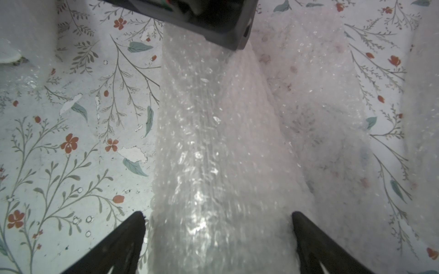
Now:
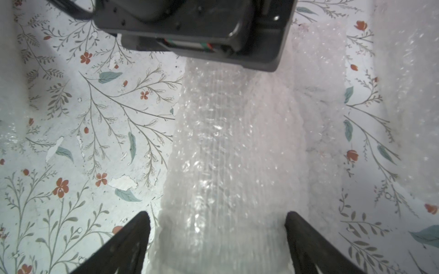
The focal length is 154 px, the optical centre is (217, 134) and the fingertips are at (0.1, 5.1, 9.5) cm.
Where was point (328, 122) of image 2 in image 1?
[346, 145]
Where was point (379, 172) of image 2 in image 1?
[388, 206]
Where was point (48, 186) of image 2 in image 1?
[57, 139]
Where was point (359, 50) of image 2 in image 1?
[389, 83]
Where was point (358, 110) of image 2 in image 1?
[378, 141]
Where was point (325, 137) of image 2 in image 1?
[340, 160]
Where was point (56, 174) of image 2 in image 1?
[68, 128]
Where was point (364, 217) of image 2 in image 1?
[365, 246]
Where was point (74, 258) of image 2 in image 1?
[69, 216]
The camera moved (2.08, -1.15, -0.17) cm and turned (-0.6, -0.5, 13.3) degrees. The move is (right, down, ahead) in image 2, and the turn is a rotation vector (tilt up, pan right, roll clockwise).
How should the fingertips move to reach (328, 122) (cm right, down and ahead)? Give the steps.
Same point in image 1: (346, 145)
Lens distortion: small
Without the rotation = (346, 145) rotated by (0.6, 0.5, -13.3) degrees = (347, 113)
Parallax in x = 347 - 328 = 19 px
Pixels from centre = 347 - 217 = 130 px
Depth = (focal length × move right - pixels from centre × move ahead) / parallax = (154 × 2.08 - 130 × (-0.17)) / 19 = (320.32 - (-22.1)) / 19 = 342.42 / 19 = 18.0 cm
Right of the camera = (x - centre x) × depth / focal length = (328 - 217) × 18.0 / 154 = 13.0 cm
Down from the camera = (y - centre y) × depth / focal length = (122 - 134) × 18.0 / 154 = -1.4 cm
From the fingertips = (right, down, depth) - fingertips = (13.0, -1.4, 18.0) - (0.1, 5.1, 9.5) = (12.9, -6.5, 8.5) cm
Between the fingers? no
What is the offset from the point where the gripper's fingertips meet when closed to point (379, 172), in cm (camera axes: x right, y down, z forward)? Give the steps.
Same point in image 1: (388, 206)
Lens distortion: small
Without the rotation = (388, 206) rotated by (0.6, 0.5, -13.3) degrees = (402, 163)
Parallax in x = 402 - 379 = 23 px
Pixels from centre = 402 - 217 = 185 px
Depth = (focal length × move right - pixels from centre × move ahead) / parallax = (154 × 2.08 - 185 × (-0.17)) / 23 = (320.32 - (-31.45)) / 23 = 351.77 / 23 = 15.3 cm
Right of the camera ≈ 16.2 cm
Down from the camera ≈ 3.6 cm
From the fingertips = (right, down, depth) - fingertips = (16.2, 3.6, 15.3) - (0.1, 5.1, 9.5) = (16.1, -1.5, 5.8) cm
Between the fingers? no
